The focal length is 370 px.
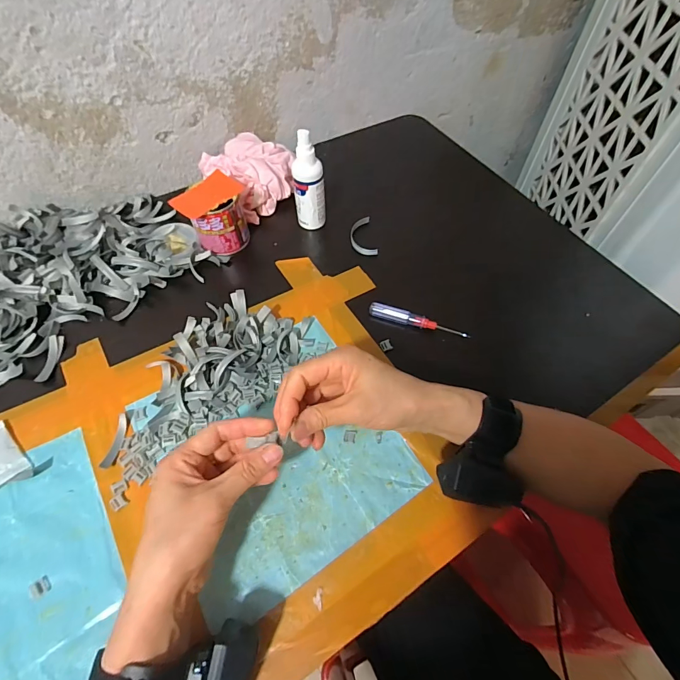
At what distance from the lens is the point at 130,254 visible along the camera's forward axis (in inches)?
19.20

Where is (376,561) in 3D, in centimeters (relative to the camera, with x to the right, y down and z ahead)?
(3.2, 19.3, 32.4)

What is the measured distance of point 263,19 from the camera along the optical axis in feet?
1.60

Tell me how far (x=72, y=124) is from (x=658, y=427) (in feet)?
5.39

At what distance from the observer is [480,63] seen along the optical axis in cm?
71.6

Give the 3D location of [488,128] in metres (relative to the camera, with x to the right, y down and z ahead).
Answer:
(0.354, -0.498, 0.871)

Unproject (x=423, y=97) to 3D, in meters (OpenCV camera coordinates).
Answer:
(0.159, -0.456, 0.701)

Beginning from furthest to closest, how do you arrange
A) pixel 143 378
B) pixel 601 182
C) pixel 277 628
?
1. pixel 601 182
2. pixel 143 378
3. pixel 277 628

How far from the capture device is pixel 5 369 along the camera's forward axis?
0.42 metres

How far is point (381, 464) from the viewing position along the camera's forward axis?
365 millimetres

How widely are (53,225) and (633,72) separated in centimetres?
85.0

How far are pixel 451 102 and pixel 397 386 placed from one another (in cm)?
70.1

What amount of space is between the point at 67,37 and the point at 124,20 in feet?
0.20

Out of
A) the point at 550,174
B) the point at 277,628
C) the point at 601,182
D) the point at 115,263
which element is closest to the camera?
the point at 277,628

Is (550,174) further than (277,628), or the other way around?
(550,174)

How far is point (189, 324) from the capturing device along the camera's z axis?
17.48 inches

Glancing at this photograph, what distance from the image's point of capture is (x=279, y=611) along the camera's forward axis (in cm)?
30.3

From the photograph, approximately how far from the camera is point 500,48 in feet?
2.33

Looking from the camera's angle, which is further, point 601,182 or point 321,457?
point 601,182

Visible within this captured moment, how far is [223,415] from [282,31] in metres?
0.51

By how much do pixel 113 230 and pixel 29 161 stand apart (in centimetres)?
11.7

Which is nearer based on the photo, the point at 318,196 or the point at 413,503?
the point at 413,503

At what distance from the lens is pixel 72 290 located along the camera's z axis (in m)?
0.46
